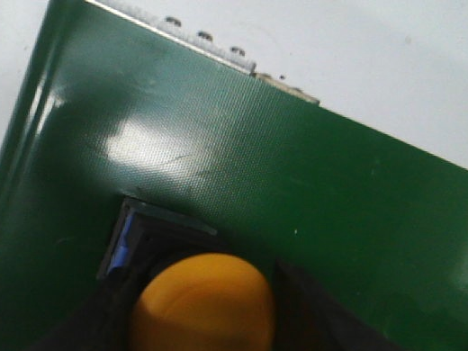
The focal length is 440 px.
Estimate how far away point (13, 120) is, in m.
0.162
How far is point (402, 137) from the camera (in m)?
0.277
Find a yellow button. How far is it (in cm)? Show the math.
Pixel: (202, 326)
Edge pixels: (130, 328), (274, 328)
Size in pixels = 274 - 130 = 144 px
Physical size ≈ 3.7 cm
Distance = focal length × physical size / size in pixels = 440 × 3.7 / 144 = 11.3 cm
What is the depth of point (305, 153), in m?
0.187
